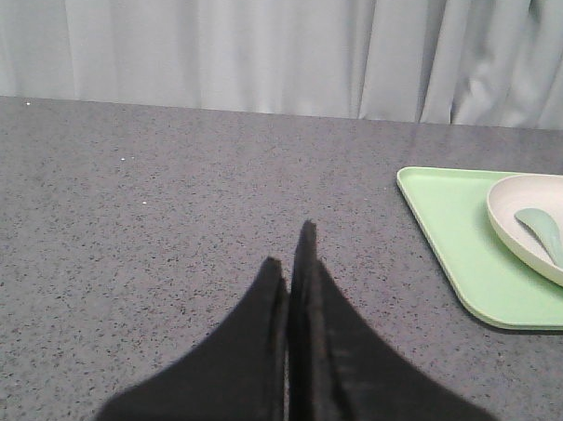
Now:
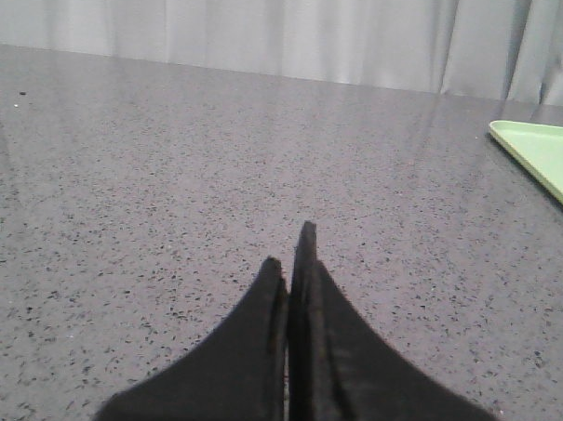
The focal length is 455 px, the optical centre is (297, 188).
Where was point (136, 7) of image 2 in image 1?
[35, 46]
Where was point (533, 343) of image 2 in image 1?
out of view
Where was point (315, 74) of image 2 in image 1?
[235, 105]
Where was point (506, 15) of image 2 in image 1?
[416, 45]
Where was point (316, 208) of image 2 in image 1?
hidden
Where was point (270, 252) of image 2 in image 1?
hidden
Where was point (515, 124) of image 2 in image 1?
[421, 169]
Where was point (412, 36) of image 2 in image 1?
[328, 66]
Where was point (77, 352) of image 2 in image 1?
out of view
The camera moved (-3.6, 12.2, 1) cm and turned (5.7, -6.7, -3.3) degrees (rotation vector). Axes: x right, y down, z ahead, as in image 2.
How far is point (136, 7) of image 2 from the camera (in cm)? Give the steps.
Same point in image 1: (35, 46)
Lens distortion: small
With the camera's turn undone = (35, 46) rotated by (-5.7, 6.7, 3.3) degrees = (114, 89)
Parallax in y = 89 − 7 = 82 px
Pixels from centre = 89 − 188 = -99 px
Depth = (focal length × move down − pixels from centre × move ahead) ÷ parallax = (455 × 12.2 − (-99) × 1) ÷ 82 = (5551 − (-99)) ÷ 82 = 5650 ÷ 82 = 68.9 cm
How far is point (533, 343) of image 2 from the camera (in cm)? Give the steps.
Same point in image 1: out of view, so can't triangulate
Depth ≈ 22.8 cm
